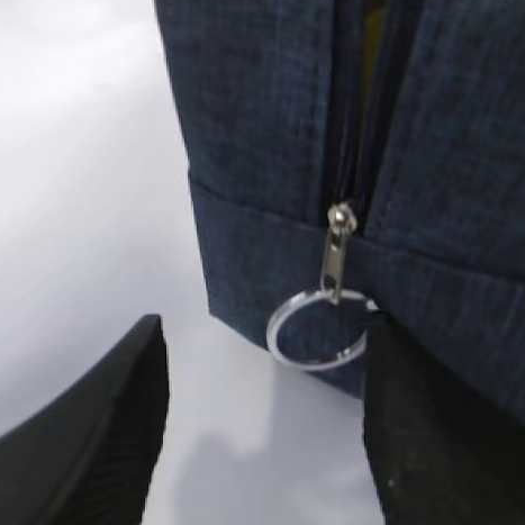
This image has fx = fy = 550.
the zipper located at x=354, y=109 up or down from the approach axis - up
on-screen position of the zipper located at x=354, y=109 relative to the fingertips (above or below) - above
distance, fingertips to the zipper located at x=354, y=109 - 0.05 m
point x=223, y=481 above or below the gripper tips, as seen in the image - below
